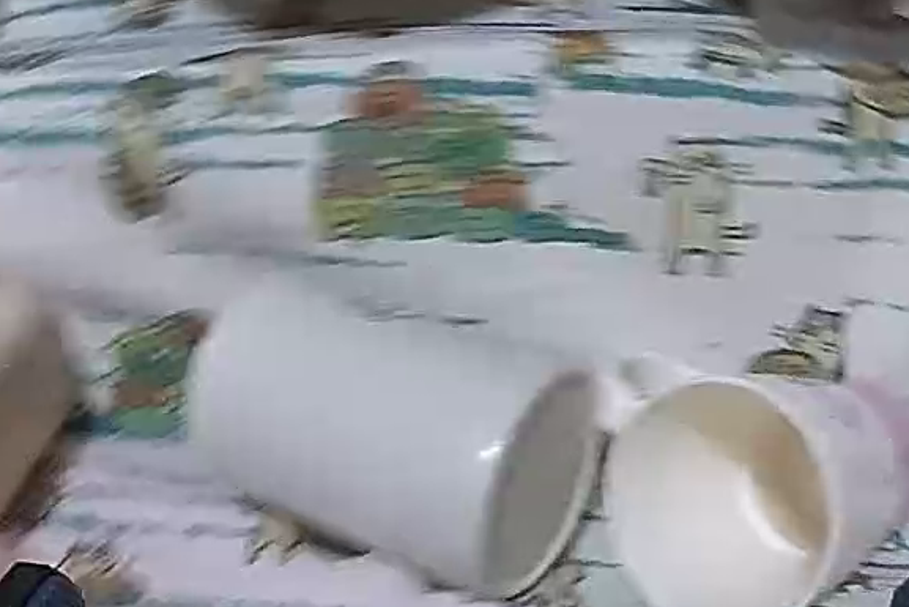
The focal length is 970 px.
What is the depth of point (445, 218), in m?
0.343
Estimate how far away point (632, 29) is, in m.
0.348
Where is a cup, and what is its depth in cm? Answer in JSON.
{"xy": [747, 497], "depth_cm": 34.4}
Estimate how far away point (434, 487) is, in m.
0.268
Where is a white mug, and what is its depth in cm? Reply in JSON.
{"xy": [432, 448], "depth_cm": 26.9}
